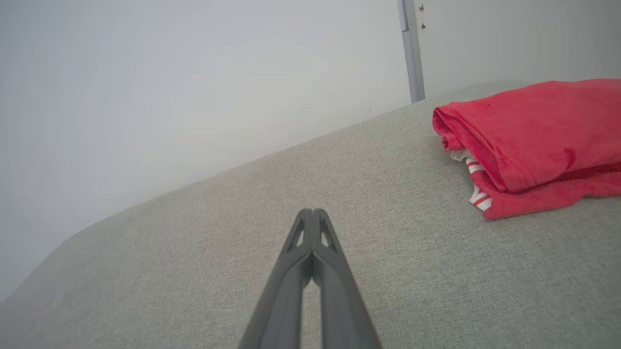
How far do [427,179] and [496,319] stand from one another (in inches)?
5.38

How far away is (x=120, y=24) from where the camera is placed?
0.467 m

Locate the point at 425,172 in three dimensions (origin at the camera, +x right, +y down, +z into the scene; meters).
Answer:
(0.125, -0.002, 0.257)

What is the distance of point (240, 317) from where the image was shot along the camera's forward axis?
20.4 cm

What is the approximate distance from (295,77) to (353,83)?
139mm

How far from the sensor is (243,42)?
510 mm

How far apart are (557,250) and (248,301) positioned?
239mm

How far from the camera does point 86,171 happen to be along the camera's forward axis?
0.636 metres

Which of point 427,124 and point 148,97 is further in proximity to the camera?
point 148,97

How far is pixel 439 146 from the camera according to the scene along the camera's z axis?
0.936ft

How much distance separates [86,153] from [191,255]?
1.863ft

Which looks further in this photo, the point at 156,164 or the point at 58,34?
the point at 156,164

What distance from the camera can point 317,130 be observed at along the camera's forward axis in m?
0.616

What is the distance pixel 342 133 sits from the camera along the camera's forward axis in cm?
41.4

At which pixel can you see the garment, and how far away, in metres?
(534, 131), 0.201 metres

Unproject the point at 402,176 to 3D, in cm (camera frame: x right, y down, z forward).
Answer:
(10.2, 0.3, 26.3)

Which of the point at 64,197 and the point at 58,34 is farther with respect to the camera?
the point at 64,197

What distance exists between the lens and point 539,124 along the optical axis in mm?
203
